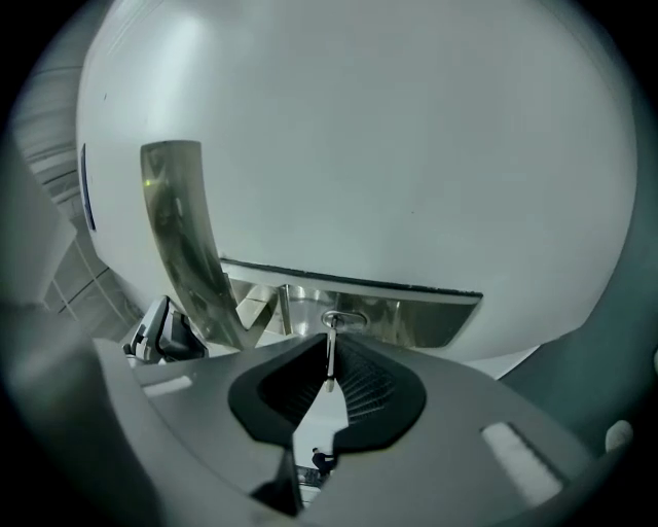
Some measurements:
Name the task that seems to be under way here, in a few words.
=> Using a key in a lock
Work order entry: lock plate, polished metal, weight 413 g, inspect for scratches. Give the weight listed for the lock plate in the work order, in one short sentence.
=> The lock plate's listed weight is 413 g.
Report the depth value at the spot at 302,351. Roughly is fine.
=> It's about 8 centimetres away.
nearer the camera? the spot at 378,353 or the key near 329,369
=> That's the spot at 378,353.
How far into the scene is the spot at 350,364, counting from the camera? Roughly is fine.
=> Approximately 8 centimetres.
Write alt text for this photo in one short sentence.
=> A gripper with black fingertips reaches toward a shiny metal plate on a white surface.
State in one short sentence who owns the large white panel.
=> The photo doesn't show who owns the white panel.
